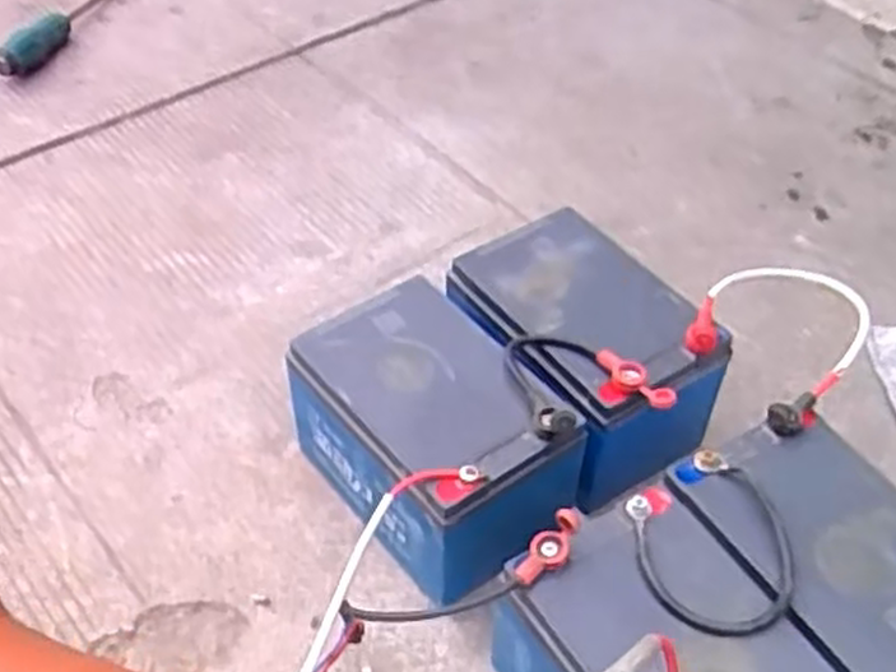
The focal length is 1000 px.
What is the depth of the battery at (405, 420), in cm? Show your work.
Opposite edges: (316, 325), (516, 558)
True size ≈ 18.0 cm
Size in the image = √((516 − 316)² + (558 − 325)²) = 307 px
Depth = focal length × true size / size in the image = 1000 × 18.0 / 307 = 58.6 cm
